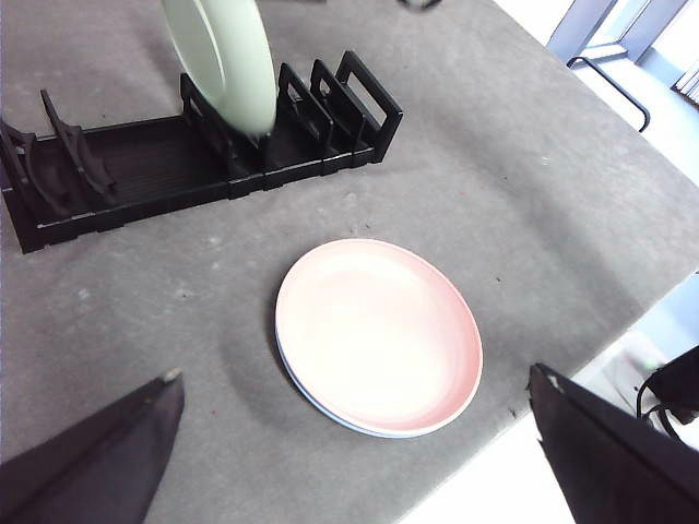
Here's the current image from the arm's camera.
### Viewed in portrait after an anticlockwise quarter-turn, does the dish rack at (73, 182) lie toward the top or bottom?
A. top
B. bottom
B

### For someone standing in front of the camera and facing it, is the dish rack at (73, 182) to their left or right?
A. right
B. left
A

